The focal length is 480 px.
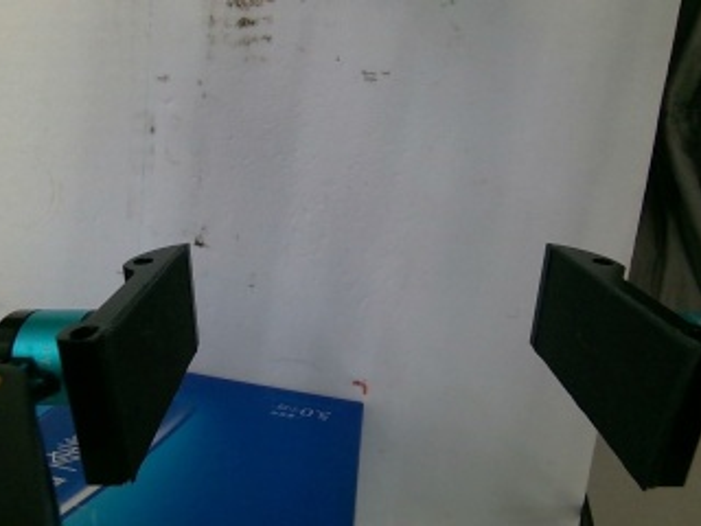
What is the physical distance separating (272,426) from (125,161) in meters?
0.186

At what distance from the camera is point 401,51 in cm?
27.5

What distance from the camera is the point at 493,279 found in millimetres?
287

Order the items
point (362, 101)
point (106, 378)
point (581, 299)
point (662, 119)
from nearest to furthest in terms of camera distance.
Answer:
point (106, 378), point (581, 299), point (362, 101), point (662, 119)

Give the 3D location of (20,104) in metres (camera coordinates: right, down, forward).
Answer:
(-0.212, -0.102, 0.290)

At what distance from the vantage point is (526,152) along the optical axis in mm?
279

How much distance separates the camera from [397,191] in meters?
0.284

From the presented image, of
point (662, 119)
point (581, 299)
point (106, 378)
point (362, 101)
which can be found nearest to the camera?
point (106, 378)

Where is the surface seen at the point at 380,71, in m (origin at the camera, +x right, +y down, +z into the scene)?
(0.017, -0.112, 0.277)

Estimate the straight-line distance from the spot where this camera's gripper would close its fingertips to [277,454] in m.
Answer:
0.149

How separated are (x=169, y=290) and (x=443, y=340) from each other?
224 mm

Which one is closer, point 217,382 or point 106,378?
point 106,378

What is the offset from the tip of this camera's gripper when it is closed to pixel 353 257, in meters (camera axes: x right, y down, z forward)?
(-0.002, -0.010, 0.176)

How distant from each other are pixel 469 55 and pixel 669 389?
0.244 metres

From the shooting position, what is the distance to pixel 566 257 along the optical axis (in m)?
0.101

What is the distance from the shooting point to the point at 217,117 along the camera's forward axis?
284 millimetres

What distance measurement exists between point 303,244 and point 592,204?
0.170 metres

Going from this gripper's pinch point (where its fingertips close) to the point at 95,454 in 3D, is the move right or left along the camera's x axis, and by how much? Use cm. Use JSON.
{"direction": "left", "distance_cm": 4.4}

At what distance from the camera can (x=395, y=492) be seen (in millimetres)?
303

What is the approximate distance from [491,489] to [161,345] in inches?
10.89

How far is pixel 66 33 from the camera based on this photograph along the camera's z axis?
0.284 meters

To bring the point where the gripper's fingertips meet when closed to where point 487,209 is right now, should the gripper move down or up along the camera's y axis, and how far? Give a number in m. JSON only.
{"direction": "up", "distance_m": 0.038}

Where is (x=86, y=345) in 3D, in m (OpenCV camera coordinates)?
(-0.038, 0.012, 0.066)

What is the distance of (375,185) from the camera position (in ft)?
0.932

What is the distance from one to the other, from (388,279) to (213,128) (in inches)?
5.56

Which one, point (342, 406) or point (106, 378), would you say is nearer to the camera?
point (106, 378)
